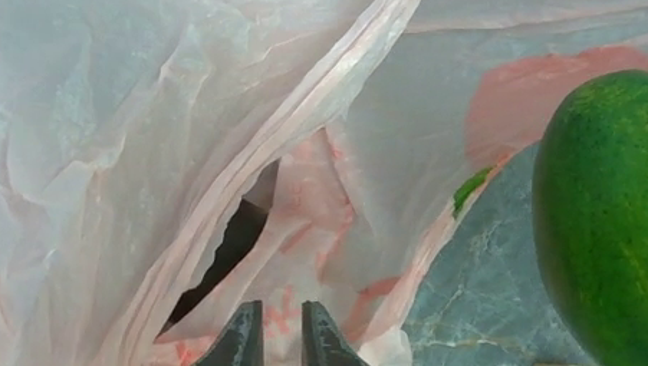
Please determine how far apart point [290, 122] and point [423, 312] are. In cm, please.
=> 18.3 centimeters
Is it the case that point [423, 312] is closer to the camera than point [290, 122]?
=> nope
Point [519, 49] is less than 15 centimeters from camera, true?
=> nope
